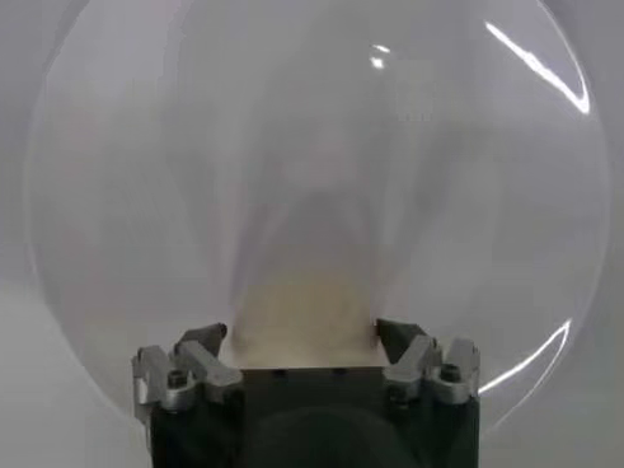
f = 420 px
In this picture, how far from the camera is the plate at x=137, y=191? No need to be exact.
23 cm

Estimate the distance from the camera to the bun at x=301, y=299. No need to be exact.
23 cm

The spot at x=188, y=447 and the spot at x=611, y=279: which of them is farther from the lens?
The spot at x=611, y=279

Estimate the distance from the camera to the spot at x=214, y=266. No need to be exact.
24 cm

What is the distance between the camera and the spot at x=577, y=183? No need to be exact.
24 cm

